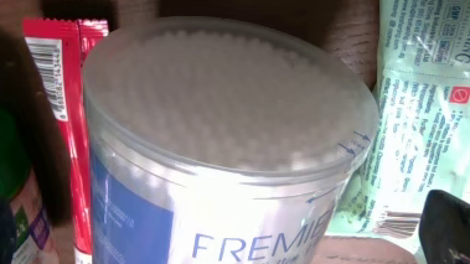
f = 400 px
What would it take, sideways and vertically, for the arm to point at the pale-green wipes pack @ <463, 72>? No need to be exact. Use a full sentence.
The planar move that aligns the end effector with the pale-green wipes pack @ <463, 72> is 70 mm right and 28 mm up.
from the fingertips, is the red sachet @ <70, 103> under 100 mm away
yes
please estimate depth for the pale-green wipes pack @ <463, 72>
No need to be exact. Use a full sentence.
The estimated depth of the pale-green wipes pack @ <463, 72> from the camera is 110 mm.
